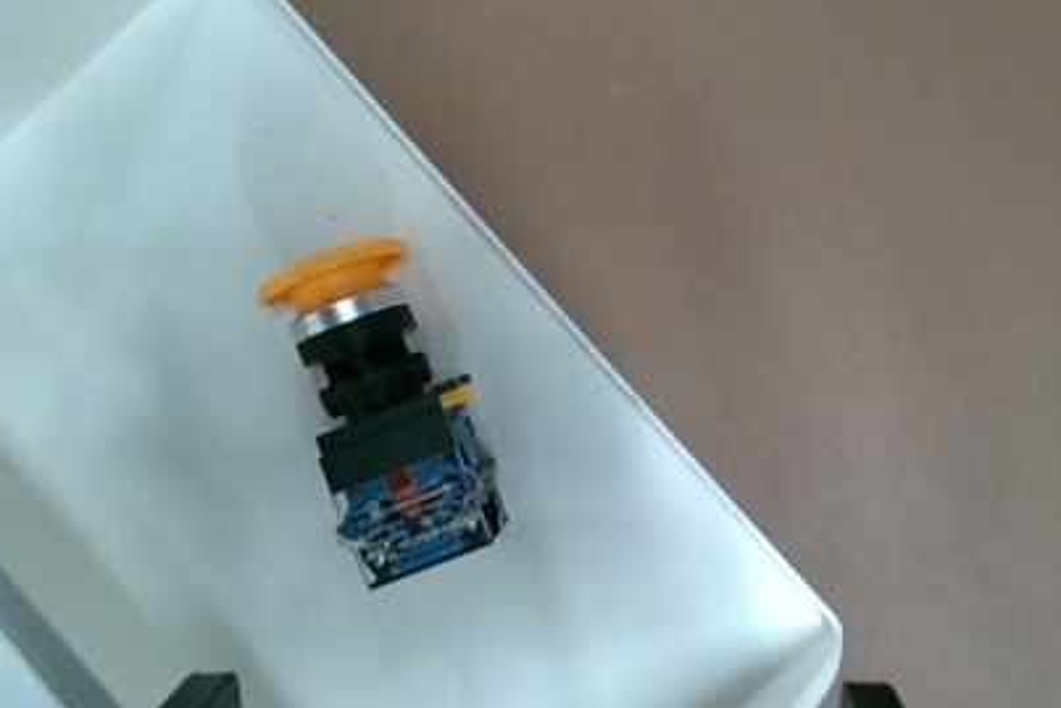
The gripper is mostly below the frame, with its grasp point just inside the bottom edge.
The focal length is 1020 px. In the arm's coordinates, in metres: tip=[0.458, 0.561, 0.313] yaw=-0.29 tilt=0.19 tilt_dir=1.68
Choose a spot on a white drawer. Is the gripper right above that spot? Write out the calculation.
White drawer: pixel (638, 490)
Spot straight below the gripper: (602, 587)
Gap right in the image ≈ 0.010 m
Gap up in the image ≈ 0.025 m
Image right, in the arm's axes = (cos(yaw), sin(yaw)) = (cos(-0.29), sin(-0.29)) = (0.958, -0.286)
Image up, in the arm's axes = (-sin(yaw), cos(yaw)) = (0.286, 0.958)
Move = gap right × image right + gap up × image up = 0.010 × (0.958, -0.286) + 0.025 × (0.286, 0.958) = (0.017, 0.021) m
Goal = tip + move = (0.458, 0.561) + (0.017, 0.021) = (0.475, 0.582) m
Distance to move = √(0.017² + 0.021²) = 0.027 m
Lined up (within 0.02 m)? 0.027 ≥ 0.02, so no
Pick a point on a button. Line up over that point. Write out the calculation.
Button: pixel (383, 425)
Spot straight below the gripper: (602, 587)
Gap right in the image ≈ -0.051 m
Gap up in the image ≈ 0.043 m
Image right, in the arm's axes = (cos(yaw), sin(yaw)) = (cos(-0.29), sin(-0.29)) = (0.958, -0.286)
Image up, in the arm's axes = (-sin(yaw), cos(yaw)) = (0.286, 0.958)
Move = gap right × image right + gap up × image up = -0.051 × (0.958, -0.286) + 0.043 × (0.286, 0.958) = (-0.037, 0.056) m
Goal = tip + move = (0.458, 0.561) + (-0.037, 0.056) = (0.421, 0.617) m
Distance to move = √((-0.037)² + 0.056²) = 0.067 m
Lined up already (within 0.02 m)? 0.067 ≥ 0.02, so no
